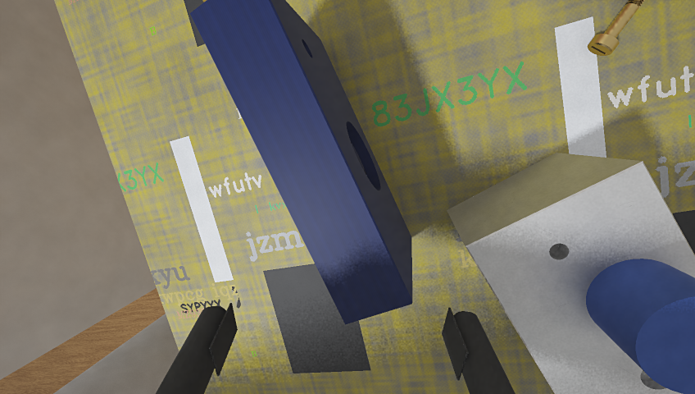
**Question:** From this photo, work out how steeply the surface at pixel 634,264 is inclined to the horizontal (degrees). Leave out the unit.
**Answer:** 90

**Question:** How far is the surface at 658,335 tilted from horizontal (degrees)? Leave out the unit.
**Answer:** 0

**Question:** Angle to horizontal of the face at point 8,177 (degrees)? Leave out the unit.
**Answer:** 90

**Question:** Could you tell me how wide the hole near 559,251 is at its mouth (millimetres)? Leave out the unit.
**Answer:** 6

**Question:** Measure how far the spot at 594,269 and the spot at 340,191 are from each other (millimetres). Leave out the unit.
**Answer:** 87

